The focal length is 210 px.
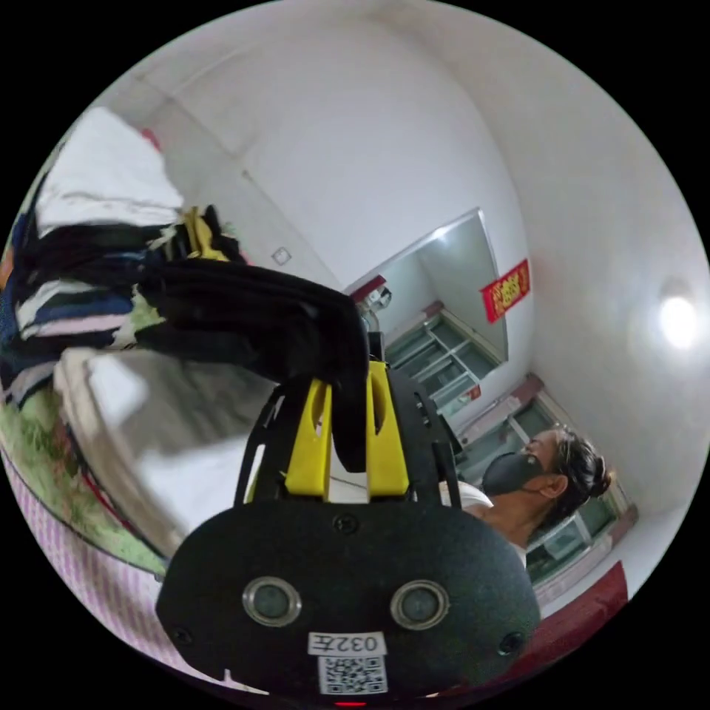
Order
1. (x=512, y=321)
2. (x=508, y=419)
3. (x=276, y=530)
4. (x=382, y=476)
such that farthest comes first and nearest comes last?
(x=508, y=419)
(x=512, y=321)
(x=382, y=476)
(x=276, y=530)

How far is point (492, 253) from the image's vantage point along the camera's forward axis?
1385mm

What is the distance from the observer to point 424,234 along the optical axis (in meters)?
1.282

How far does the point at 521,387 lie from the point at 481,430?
3.002 ft

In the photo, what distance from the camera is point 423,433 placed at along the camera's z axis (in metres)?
0.077

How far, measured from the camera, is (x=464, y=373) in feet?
10.790

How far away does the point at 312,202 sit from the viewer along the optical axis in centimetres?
105.3

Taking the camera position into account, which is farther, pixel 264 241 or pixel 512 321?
pixel 512 321

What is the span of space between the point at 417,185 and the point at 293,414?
1601 millimetres

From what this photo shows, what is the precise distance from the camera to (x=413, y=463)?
6.7 centimetres

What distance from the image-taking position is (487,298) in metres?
1.646

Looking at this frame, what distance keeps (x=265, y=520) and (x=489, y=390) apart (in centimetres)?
321.0

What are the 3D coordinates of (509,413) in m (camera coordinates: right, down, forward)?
(2.246, 0.738, 2.524)

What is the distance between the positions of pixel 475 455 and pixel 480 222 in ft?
10.246

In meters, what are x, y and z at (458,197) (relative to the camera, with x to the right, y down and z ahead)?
(0.738, -1.192, 1.105)

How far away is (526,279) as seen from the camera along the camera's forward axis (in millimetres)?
1540

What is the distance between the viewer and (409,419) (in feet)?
0.273

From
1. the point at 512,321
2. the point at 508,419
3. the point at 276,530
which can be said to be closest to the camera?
the point at 276,530

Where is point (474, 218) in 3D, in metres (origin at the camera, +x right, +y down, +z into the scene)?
(0.939, -1.145, 1.259)

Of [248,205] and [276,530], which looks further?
[248,205]

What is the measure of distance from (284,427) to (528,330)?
2.867 m

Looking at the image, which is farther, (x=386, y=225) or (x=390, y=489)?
(x=386, y=225)
